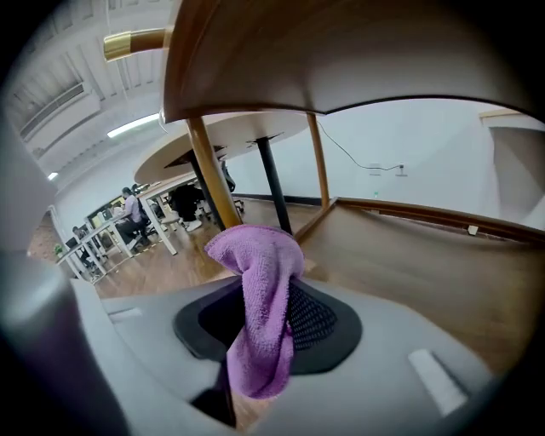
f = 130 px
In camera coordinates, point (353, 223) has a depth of 0.223 meters.
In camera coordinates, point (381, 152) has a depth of 0.662 meters.
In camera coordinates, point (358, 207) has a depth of 0.260 meters.
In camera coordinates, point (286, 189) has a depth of 1.567 meters.
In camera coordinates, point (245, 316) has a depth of 0.080 meters.
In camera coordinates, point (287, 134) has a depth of 0.725 meters.
